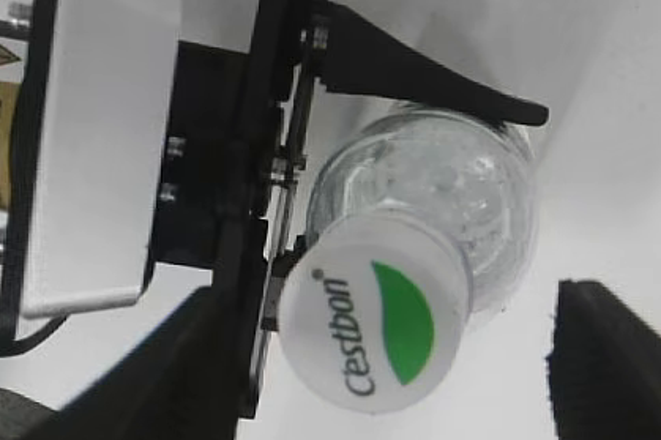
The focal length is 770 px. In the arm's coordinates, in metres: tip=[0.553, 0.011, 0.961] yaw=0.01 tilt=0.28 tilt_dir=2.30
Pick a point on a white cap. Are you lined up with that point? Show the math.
White cap: at (374, 306)
Spot straight below the gripper: (402, 329)
Offset right in the picture ≈ -0.005 m
Offset up in the picture ≈ 0.003 m
Picture right, in the arm's axes = (cos(yaw), sin(yaw)) = (cos(0.01), sin(0.01)) = (1.000, 0.010)
Picture up, in the arm's axes = (-sin(yaw), cos(yaw)) = (-0.010, 1.000)
Move = offset right · picture right + offset up · picture up = -0.005 · (1.000, 0.010) + 0.003 · (-0.010, 1.000) = (-0.005, 0.003) m
Goal = tip + move = (0.553, 0.011) + (-0.005, 0.003) = (0.548, 0.014) m
Distance to move = √((-0.005)² + 0.003²) = 0.006 m
Lined up (within 0.02 m)? 0.006 < 0.02, so yes
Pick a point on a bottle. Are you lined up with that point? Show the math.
Bottle: at (437, 254)
Spot straight below the gripper: (402, 329)
Offset right in the picture ≈ 0.005 m
Offset up in the picture ≈ 0.011 m
Picture right, in the arm's axes = (cos(yaw), sin(yaw)) = (cos(0.01), sin(0.01)) = (1.000, 0.010)
Picture up, in the arm's axes = (-sin(yaw), cos(yaw)) = (-0.010, 1.000)
Move = offset right · picture right + offset up · picture up = 0.005 · (1.000, 0.010) + 0.011 · (-0.010, 1.000) = (0.005, 0.011) m
Goal = tip + move = (0.553, 0.011) + (0.005, 0.011) = (0.558, 0.022) m
Distance to move = √(0.005² + 0.011²) = 0.012 m
Lined up (within 0.02 m)? 0.012 < 0.02, so yes
